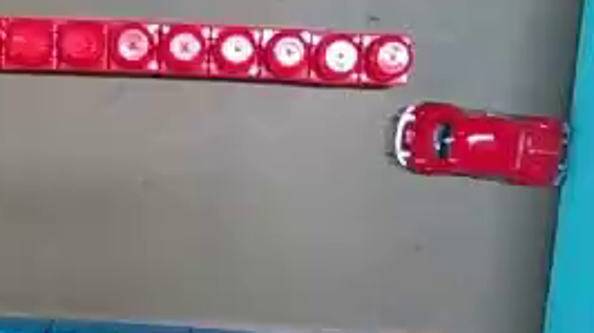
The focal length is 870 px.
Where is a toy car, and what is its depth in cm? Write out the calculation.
Position in the image: (483, 144)
Opposite edges: (393, 135), (562, 152)
Span in the image = √((562 − 393)² + (152 − 135)²) = 170 px
Real span ≈ 10.9 cm
Distance from the camera = focal length × real span / span in the image = 870 × 10.9 / 170 = 55.8 cm
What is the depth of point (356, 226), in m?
0.591
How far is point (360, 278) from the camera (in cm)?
59.7
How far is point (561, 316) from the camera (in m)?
0.573
